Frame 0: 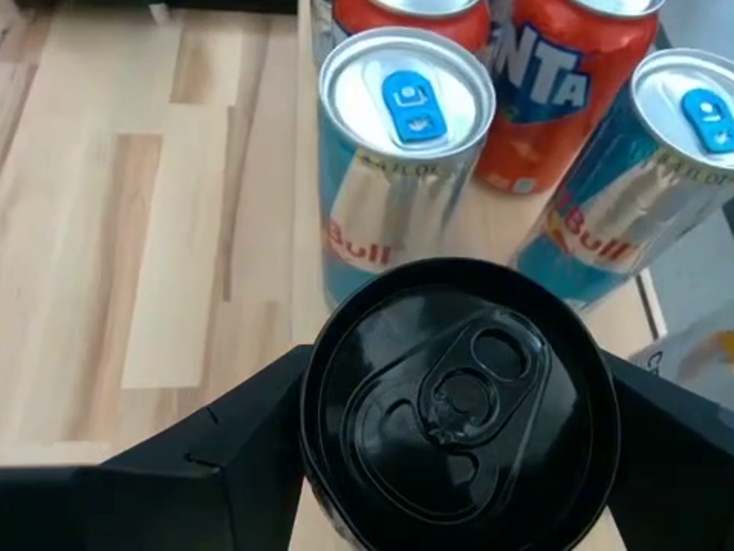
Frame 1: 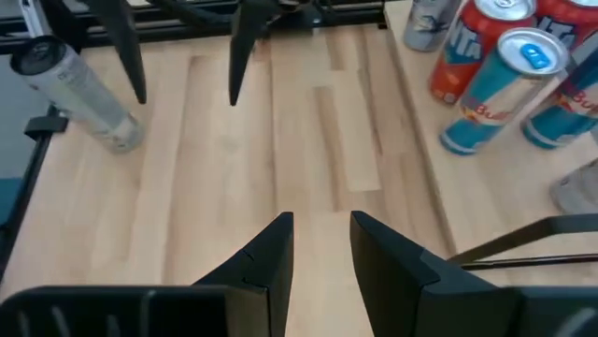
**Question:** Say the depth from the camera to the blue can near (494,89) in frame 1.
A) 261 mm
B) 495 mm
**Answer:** A

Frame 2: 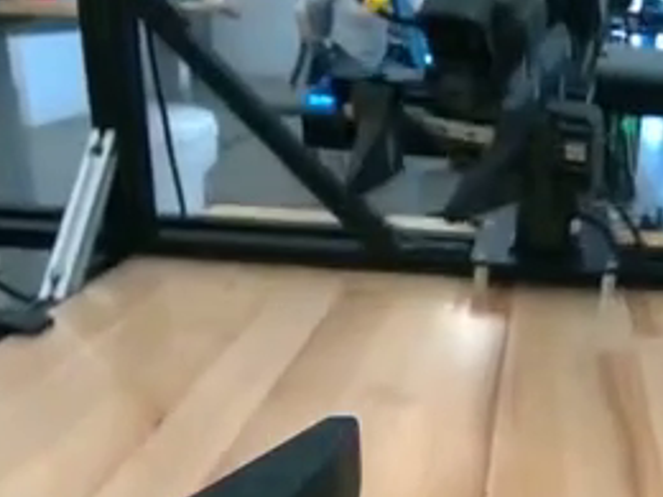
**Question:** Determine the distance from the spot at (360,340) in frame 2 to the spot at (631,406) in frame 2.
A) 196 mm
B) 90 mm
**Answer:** A

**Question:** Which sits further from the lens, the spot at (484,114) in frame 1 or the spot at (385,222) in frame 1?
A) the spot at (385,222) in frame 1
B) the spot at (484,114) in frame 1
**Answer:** A

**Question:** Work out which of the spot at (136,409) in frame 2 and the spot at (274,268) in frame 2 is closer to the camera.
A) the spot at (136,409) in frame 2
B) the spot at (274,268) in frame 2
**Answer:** A

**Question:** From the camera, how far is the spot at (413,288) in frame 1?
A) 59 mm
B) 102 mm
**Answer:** A

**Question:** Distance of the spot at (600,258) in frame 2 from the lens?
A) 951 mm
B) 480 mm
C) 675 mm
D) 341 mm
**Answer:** C

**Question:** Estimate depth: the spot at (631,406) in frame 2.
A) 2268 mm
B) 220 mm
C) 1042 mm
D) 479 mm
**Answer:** D

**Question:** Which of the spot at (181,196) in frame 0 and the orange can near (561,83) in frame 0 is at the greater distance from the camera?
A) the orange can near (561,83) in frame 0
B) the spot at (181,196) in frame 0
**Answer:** B

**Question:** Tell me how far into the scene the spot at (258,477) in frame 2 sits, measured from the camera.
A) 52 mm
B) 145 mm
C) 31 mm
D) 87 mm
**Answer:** D

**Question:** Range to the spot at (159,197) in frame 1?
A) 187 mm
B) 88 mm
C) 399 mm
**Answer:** C

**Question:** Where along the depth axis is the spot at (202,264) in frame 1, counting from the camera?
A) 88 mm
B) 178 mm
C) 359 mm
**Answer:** C

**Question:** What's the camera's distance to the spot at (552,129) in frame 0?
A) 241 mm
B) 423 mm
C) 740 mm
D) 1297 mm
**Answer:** A

